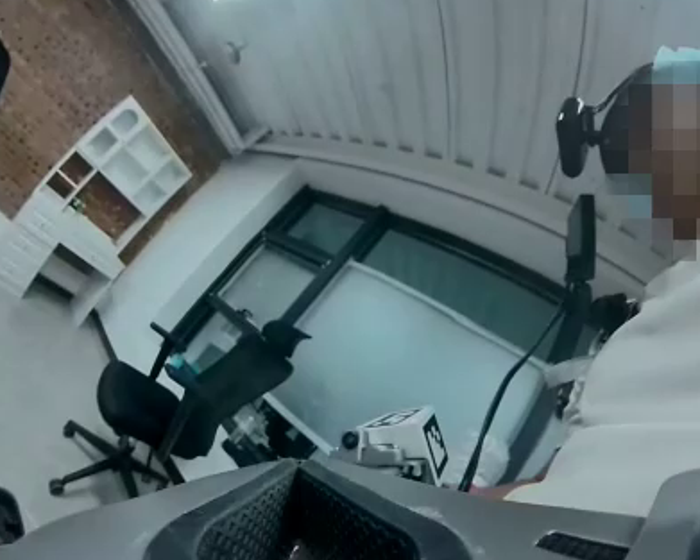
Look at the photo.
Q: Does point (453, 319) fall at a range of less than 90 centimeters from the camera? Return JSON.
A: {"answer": false}
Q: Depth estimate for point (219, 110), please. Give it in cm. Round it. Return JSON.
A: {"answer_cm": 244}
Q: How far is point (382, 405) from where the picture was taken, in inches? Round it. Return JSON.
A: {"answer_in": 65}
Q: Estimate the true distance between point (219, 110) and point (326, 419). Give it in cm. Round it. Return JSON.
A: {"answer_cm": 307}
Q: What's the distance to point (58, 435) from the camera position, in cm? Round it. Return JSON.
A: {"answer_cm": 70}
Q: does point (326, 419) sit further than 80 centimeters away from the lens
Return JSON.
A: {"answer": true}
